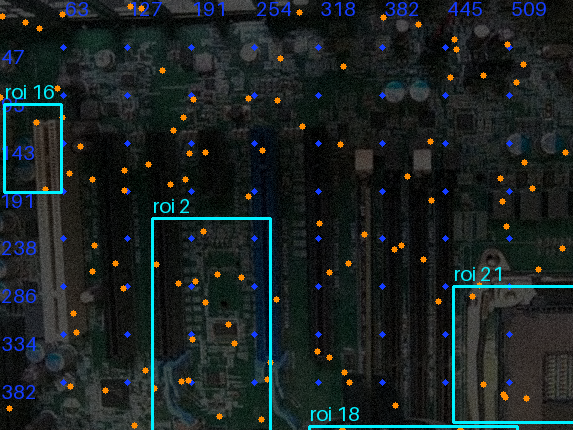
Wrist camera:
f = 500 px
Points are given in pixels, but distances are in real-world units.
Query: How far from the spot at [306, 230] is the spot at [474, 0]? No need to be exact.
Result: Roughly 11 centimetres
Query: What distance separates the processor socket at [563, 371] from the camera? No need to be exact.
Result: Roughly 19 centimetres
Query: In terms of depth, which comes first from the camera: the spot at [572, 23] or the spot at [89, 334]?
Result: The spot at [572, 23]
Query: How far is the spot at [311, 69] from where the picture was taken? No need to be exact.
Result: Roughly 19 centimetres
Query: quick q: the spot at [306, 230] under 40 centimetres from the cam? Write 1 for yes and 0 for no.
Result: 1
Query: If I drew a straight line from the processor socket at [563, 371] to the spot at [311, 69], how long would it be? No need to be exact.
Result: Roughly 16 centimetres
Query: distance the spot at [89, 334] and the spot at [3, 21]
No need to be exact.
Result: Roughly 13 centimetres
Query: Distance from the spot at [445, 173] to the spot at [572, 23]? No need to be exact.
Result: Roughly 8 centimetres
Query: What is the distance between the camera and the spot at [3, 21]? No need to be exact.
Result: Roughly 20 centimetres
